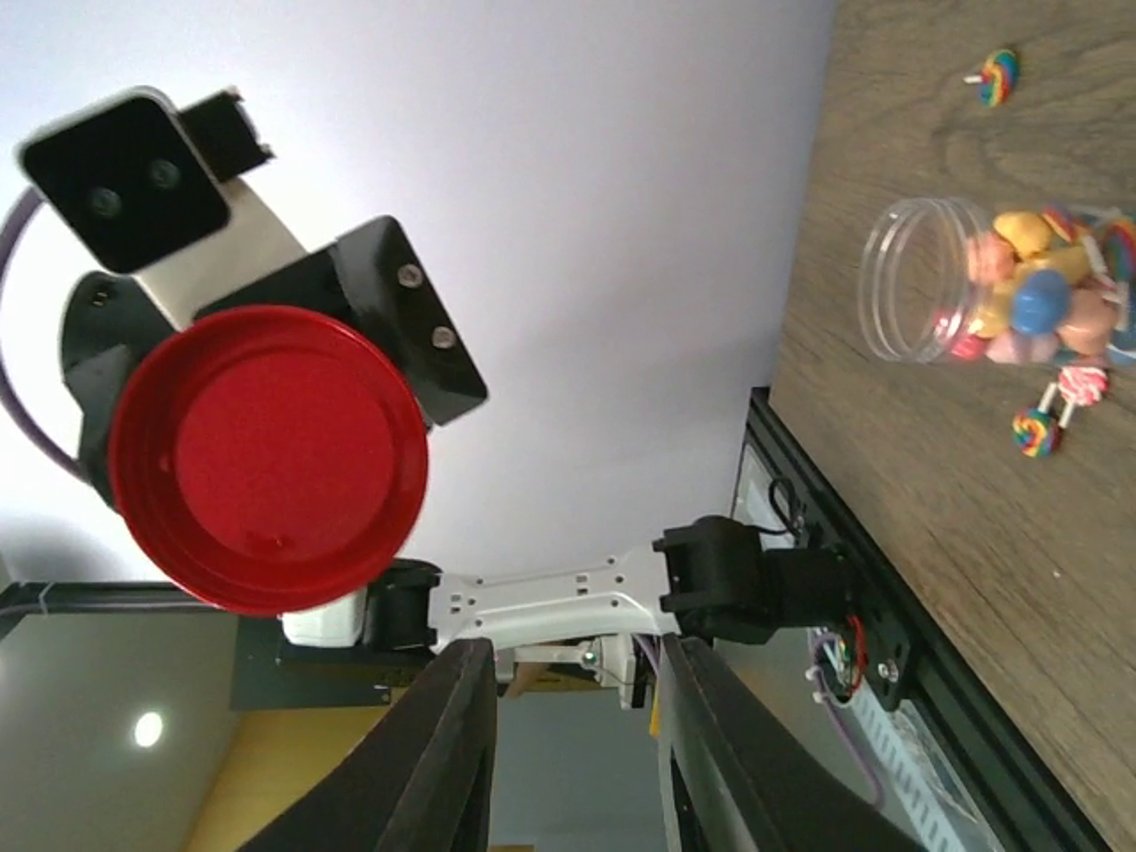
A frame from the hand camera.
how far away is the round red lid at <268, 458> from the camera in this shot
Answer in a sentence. The round red lid at <268, 458> lies at roughly 6.2 inches from the camera.
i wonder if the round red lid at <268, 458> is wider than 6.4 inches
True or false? False
